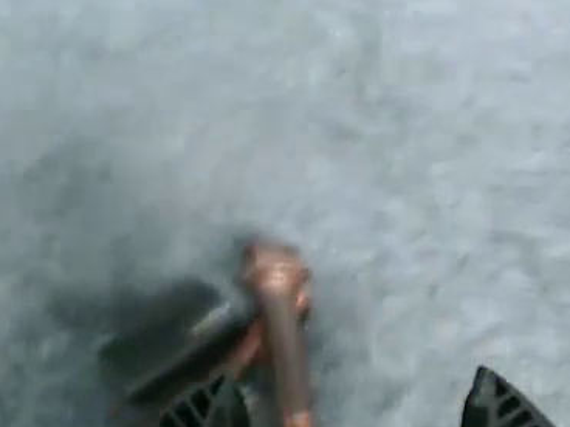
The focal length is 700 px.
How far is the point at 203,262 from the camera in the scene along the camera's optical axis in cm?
19.9

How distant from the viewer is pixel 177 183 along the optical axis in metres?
0.212

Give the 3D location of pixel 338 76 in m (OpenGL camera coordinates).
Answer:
(0.018, 0.045, -0.232)

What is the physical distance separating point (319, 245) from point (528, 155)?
0.073 meters

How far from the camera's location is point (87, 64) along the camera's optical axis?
0.234 m

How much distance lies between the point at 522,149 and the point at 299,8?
0.090 meters

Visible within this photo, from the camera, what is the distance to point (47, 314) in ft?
0.626

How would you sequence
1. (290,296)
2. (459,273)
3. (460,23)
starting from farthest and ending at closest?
(460,23), (459,273), (290,296)

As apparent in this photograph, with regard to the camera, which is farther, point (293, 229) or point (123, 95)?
point (123, 95)

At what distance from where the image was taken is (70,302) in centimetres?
19.3

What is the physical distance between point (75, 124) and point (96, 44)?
33mm

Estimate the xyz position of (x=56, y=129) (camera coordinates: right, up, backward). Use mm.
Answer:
(-71, 26, -221)

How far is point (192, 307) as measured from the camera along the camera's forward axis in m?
0.178

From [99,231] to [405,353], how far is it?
9.4cm

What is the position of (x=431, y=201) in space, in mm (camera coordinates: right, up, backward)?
(44, 3, -209)

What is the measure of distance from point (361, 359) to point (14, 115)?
132 millimetres

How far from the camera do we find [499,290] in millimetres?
195

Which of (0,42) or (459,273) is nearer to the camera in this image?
(459,273)

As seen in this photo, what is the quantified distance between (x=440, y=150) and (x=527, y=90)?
0.127ft

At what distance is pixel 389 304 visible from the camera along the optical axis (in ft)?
0.632

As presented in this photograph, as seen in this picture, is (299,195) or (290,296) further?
(299,195)

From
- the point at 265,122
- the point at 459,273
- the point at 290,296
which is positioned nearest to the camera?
the point at 290,296

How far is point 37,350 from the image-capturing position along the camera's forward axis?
0.610ft
